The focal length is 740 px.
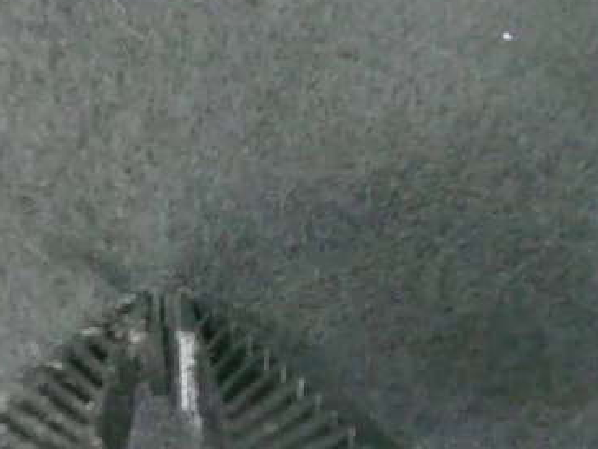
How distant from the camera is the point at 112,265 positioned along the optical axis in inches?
4.85

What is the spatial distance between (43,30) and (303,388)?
0.216ft

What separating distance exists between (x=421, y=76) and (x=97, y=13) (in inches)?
2.00

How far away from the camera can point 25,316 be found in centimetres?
12.4

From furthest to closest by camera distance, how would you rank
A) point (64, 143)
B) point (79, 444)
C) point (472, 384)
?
point (472, 384)
point (64, 143)
point (79, 444)

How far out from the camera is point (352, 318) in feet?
0.43

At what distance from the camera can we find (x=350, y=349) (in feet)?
0.43

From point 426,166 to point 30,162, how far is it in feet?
0.21

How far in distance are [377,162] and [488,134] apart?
1.8cm

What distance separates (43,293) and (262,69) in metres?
0.05

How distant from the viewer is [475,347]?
13.5 centimetres

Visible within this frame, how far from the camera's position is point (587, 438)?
0.14m

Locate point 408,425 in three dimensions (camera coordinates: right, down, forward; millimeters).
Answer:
(19, 36, 138)

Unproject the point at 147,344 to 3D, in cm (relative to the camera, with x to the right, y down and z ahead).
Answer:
(-2.4, 1.9, 11.7)

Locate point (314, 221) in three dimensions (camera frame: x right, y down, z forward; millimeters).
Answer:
(3, -1, 125)

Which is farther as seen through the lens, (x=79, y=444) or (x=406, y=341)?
(x=406, y=341)

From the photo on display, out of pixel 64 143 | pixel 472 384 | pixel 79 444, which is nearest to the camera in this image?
pixel 79 444

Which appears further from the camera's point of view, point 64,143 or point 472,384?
point 472,384

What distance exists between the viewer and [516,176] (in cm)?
12.6

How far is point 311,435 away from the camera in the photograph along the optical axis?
97 millimetres

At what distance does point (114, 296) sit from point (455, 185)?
0.06m

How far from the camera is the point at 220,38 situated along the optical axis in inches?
4.48

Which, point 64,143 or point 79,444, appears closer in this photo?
point 79,444
